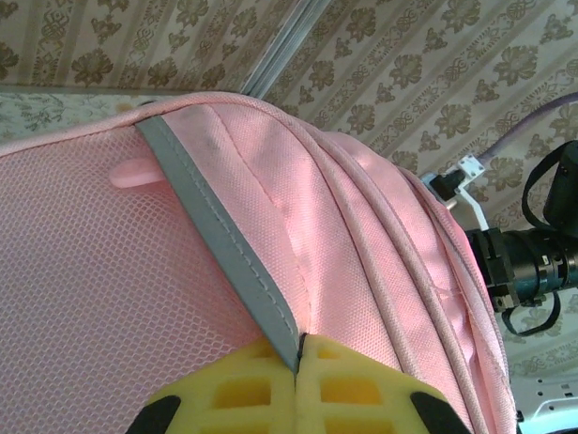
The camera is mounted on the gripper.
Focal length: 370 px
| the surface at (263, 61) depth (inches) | 35 |
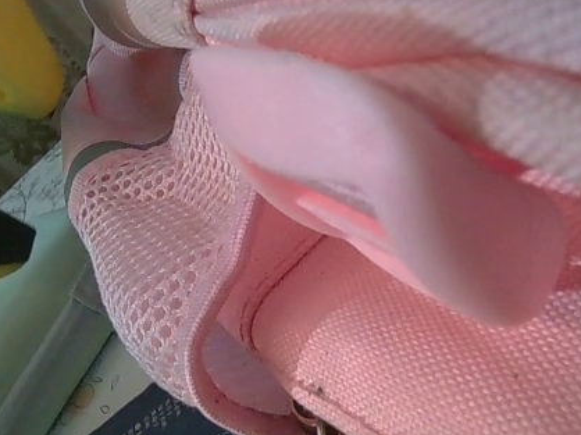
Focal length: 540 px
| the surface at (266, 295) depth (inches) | 3 |
